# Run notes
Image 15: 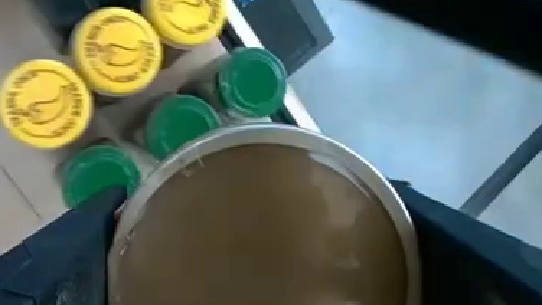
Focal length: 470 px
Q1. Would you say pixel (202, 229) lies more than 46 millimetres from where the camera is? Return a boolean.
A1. True

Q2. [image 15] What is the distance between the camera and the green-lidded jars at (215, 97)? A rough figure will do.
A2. 289 millimetres

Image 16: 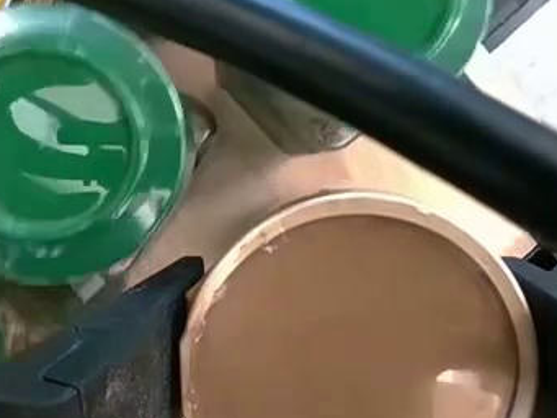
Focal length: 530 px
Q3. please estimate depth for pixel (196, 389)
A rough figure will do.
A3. 86 millimetres

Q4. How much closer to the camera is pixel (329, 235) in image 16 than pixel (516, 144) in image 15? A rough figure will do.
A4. 1728 millimetres

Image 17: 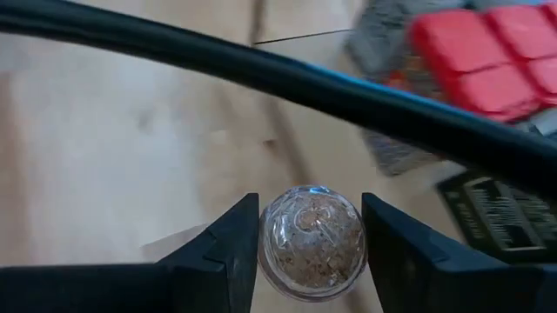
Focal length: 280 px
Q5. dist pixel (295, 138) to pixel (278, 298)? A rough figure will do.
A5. 111 millimetres

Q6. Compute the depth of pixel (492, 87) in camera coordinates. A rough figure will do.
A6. 133 millimetres

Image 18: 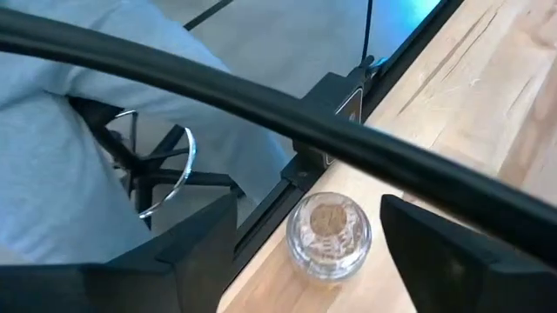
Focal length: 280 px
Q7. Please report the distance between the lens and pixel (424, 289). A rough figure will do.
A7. 78 millimetres

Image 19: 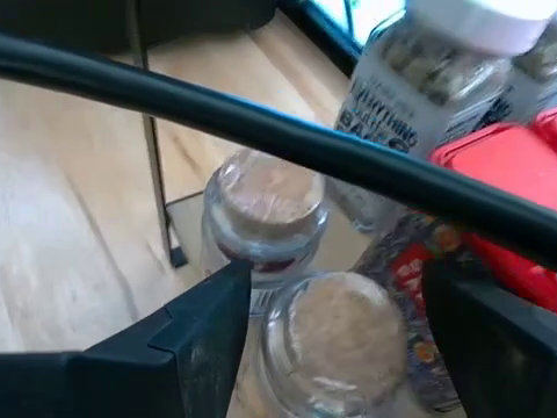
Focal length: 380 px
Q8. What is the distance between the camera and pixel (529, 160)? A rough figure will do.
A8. 101 millimetres

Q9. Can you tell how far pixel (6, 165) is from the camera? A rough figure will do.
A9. 218 millimetres

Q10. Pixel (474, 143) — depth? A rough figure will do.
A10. 105 millimetres

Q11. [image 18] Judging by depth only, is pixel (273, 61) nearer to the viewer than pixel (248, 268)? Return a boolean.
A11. False

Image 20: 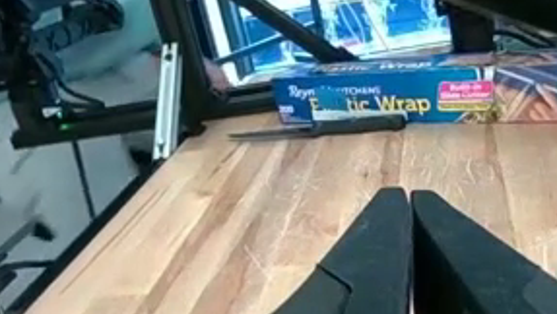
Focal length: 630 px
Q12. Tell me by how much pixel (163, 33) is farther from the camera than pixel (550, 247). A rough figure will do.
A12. 390 millimetres

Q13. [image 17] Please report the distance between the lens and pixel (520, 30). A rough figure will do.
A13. 157 millimetres

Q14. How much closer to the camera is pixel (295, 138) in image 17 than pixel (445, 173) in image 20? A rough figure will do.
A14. 336 millimetres

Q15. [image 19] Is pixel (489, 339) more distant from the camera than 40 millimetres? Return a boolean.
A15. True

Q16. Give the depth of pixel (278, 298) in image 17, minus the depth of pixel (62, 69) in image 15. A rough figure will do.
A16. -45 millimetres

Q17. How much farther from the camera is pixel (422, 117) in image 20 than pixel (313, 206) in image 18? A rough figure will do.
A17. 457 millimetres

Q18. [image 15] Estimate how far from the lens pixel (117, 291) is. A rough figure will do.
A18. 84 millimetres

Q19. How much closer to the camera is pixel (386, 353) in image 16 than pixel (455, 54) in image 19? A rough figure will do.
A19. 25 millimetres

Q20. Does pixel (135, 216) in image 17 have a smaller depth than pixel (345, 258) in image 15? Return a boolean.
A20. False

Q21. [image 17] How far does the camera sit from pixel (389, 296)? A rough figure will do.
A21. 79 millimetres

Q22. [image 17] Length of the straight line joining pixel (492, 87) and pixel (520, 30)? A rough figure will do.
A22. 57 millimetres

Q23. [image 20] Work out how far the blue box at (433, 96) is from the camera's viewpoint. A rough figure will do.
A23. 629 millimetres

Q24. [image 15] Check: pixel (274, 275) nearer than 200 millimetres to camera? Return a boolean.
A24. True

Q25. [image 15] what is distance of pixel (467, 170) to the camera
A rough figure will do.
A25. 1717 millimetres

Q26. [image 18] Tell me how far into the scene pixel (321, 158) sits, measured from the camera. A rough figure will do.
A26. 192 millimetres

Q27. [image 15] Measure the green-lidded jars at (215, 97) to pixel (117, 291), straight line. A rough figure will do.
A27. 213 millimetres

